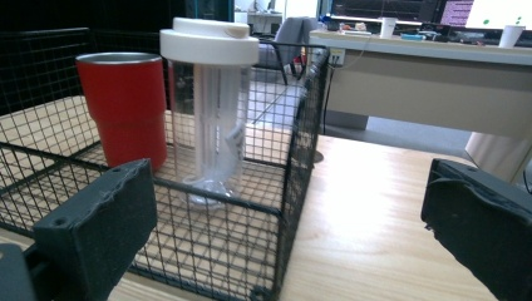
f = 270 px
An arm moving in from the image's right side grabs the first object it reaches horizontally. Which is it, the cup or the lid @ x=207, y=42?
The lid.

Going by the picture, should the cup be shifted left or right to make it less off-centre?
Right.

